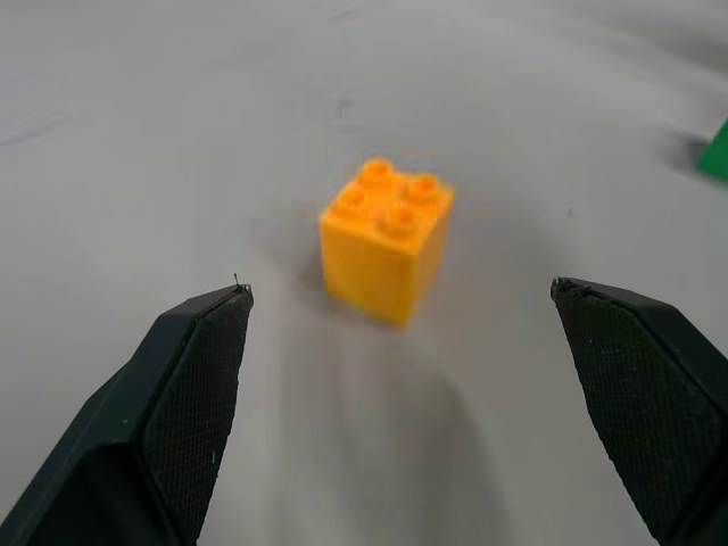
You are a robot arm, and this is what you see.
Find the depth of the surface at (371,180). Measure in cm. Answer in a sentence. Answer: The photo places the surface at (371,180) at a depth of 14.3 cm.
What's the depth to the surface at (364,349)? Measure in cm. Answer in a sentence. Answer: Looking through the camera, the surface at (364,349) is about 15.3 cm away.
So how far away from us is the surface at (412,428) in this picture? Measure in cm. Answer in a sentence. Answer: From the look of it, the surface at (412,428) is 13.5 cm from the camera.
